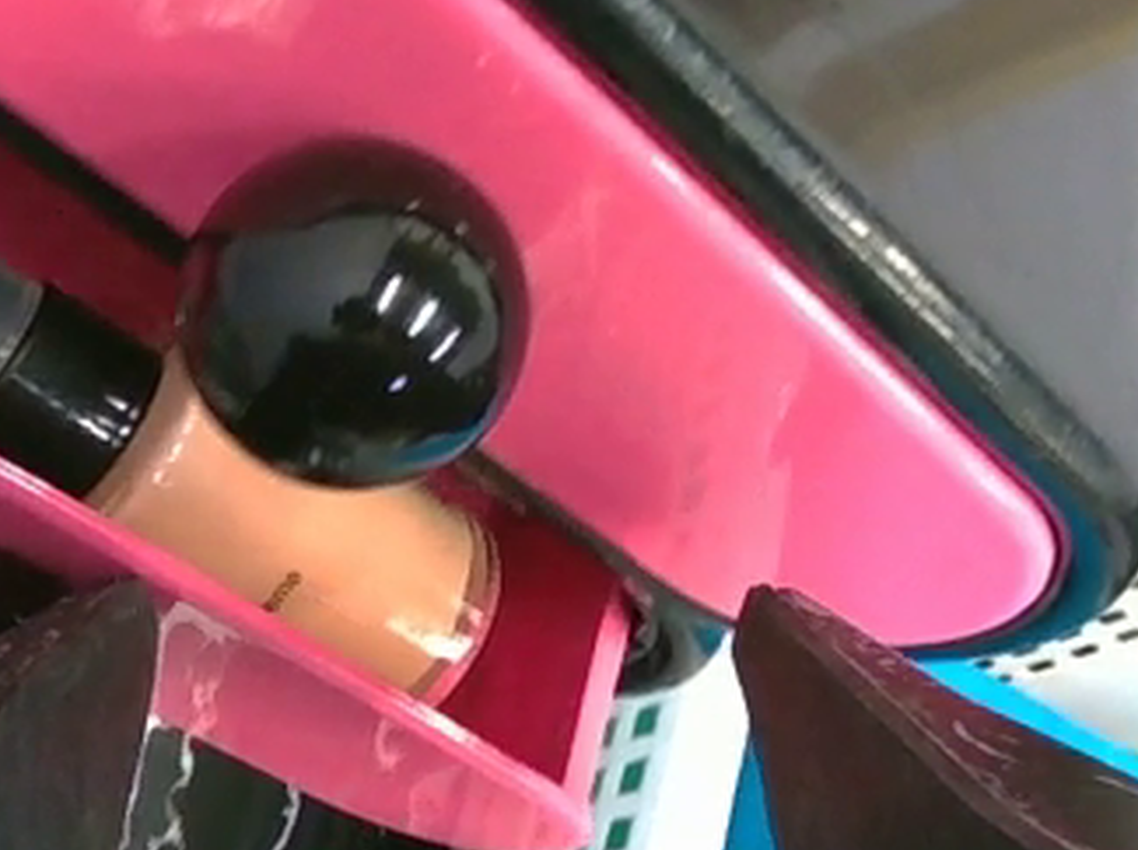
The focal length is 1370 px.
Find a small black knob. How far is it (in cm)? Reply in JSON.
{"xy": [351, 330], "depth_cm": 10.8}
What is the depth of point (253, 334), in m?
0.11
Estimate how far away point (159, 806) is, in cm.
26.0
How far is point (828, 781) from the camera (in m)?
0.12
